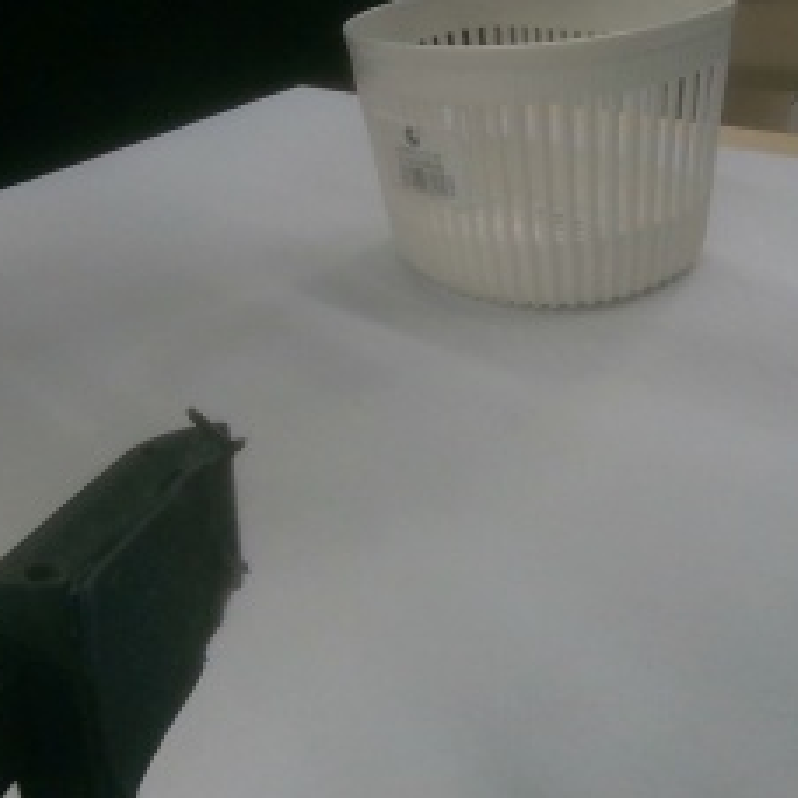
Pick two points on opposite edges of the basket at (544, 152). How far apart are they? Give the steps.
Real size: about 13.4 cm
Opposite edges: (372, 150), (715, 150)
Apparent size = 715 - 372 = 343 px
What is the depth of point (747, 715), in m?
0.164
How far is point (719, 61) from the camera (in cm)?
26.9
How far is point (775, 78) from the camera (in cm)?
168.8
